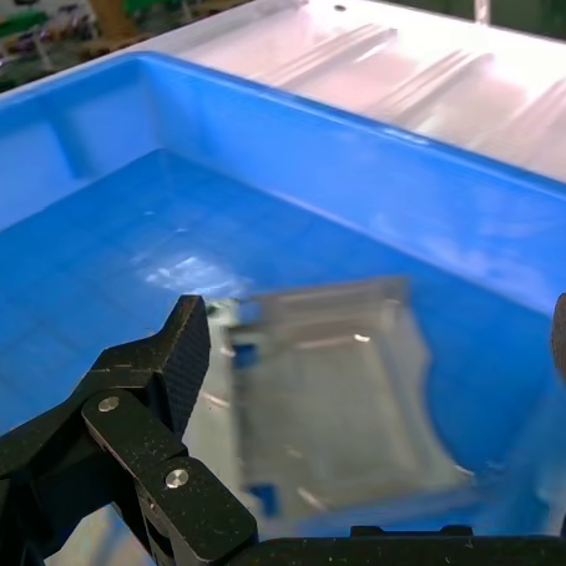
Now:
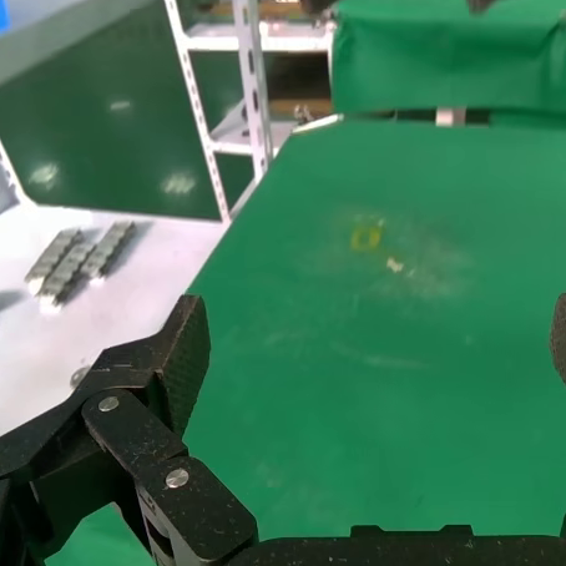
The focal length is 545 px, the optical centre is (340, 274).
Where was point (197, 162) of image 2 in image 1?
hidden
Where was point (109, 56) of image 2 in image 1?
hidden
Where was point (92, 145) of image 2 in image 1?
hidden
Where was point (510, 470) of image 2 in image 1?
out of view
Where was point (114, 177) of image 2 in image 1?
hidden
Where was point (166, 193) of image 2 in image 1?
hidden
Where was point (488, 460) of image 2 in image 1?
out of view
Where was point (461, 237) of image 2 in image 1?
out of view
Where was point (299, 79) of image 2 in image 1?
out of view
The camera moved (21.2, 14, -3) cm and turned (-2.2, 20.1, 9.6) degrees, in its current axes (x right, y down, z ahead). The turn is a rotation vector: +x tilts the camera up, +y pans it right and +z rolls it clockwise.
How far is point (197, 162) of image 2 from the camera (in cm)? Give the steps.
Match in image 1: hidden, so can't triangulate
Depth ≈ 247.9 cm
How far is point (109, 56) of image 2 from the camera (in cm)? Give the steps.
Match in image 1: hidden, so can't triangulate
Depth ≈ 362.8 cm
